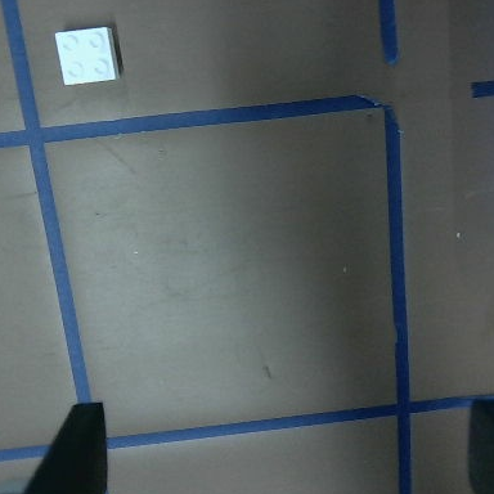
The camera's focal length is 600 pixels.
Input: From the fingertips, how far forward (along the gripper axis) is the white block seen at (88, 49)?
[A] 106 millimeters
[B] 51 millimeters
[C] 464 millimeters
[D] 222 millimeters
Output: D
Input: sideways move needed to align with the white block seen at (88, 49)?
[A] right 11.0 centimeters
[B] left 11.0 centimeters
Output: B
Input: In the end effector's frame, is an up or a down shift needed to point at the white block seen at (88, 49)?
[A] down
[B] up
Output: B
